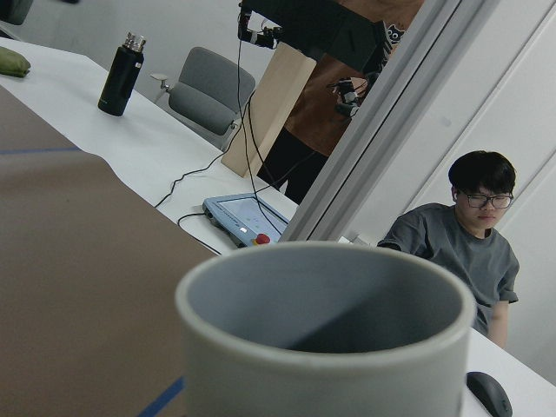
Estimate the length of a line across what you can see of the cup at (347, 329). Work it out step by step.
Actual span ≈ 7.3 cm
Edges: (183, 329), (469, 329)
Span in the image = 469 − 183 = 286 px
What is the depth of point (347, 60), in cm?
105.0
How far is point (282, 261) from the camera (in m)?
0.152
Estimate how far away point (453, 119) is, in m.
2.155
